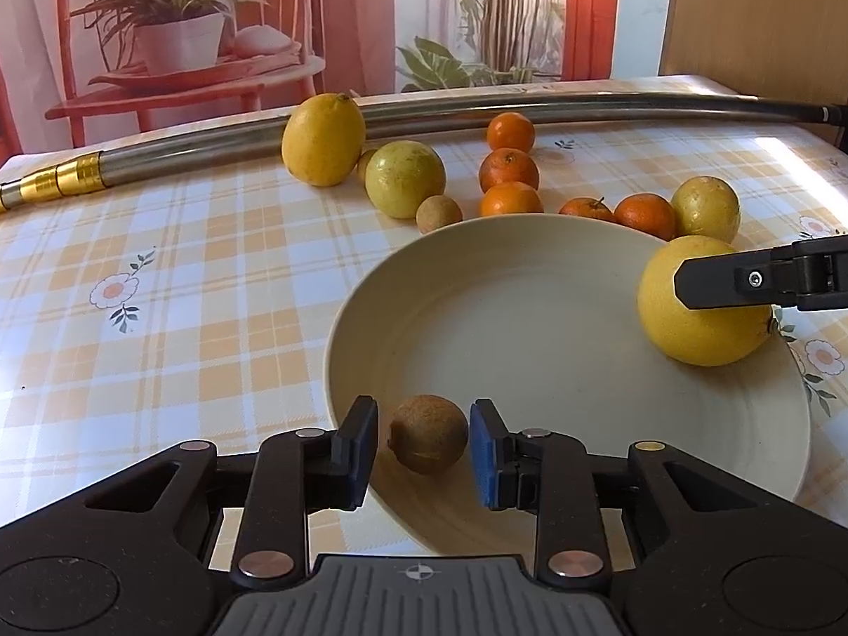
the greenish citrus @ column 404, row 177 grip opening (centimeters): 4.7
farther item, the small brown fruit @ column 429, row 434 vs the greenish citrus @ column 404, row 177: greenish citrus
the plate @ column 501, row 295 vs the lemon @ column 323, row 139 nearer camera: plate
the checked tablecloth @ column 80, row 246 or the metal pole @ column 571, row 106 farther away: metal pole
